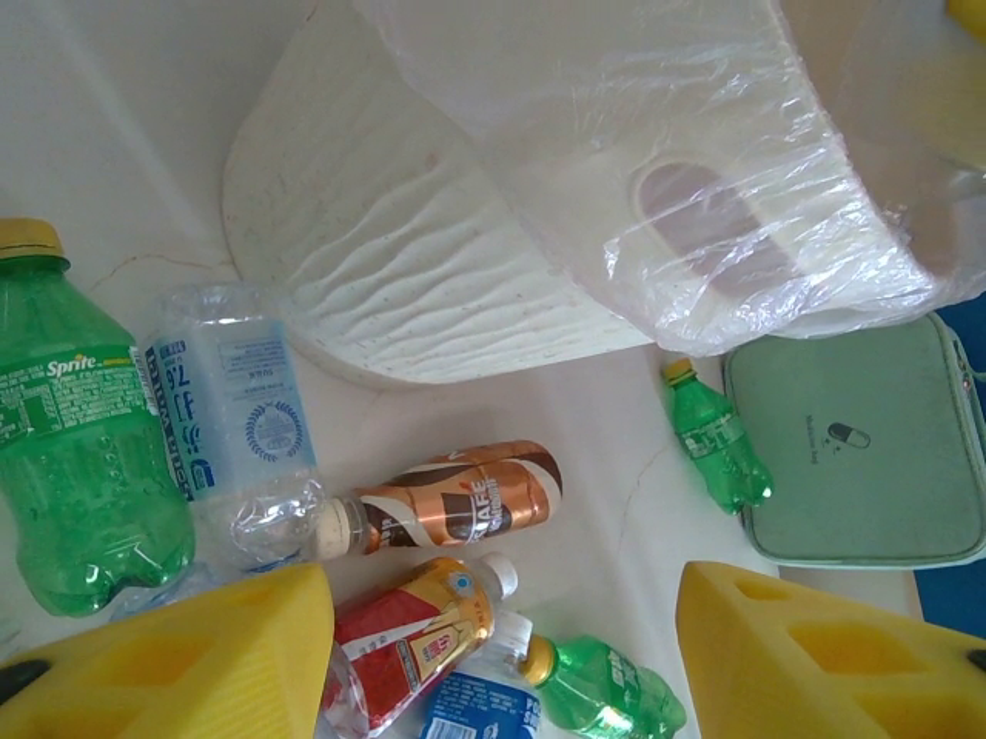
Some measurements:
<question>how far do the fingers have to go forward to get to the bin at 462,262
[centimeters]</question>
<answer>15.9 cm</answer>
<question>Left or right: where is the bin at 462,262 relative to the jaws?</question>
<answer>left</answer>
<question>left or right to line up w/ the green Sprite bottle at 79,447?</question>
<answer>left</answer>
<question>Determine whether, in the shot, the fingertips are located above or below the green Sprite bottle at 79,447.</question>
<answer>below</answer>
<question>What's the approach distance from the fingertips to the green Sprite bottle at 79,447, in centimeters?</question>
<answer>12.2 cm</answer>
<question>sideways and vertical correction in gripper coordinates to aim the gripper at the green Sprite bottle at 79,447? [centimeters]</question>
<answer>16.0 cm left, then 5.4 cm down</answer>
